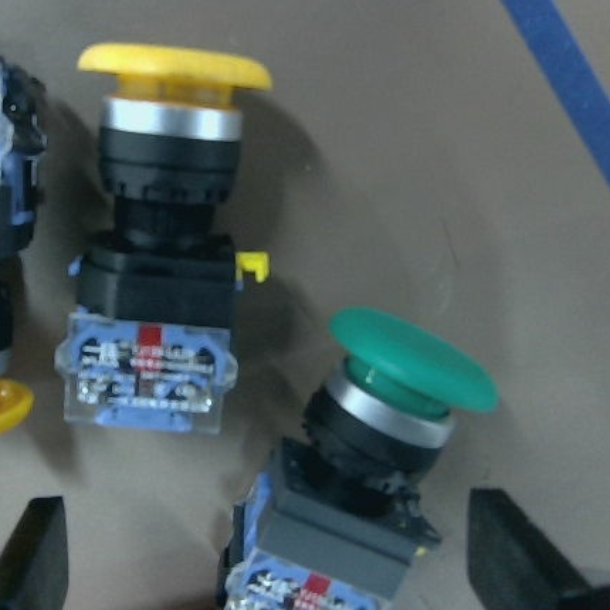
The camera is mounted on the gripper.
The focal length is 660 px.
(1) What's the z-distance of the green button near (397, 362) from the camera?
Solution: 12.9 cm, roughly.
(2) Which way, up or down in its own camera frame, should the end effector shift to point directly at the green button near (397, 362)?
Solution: In the picture, up.
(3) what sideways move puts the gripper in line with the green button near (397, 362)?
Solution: Probably 2.4 cm to the right.
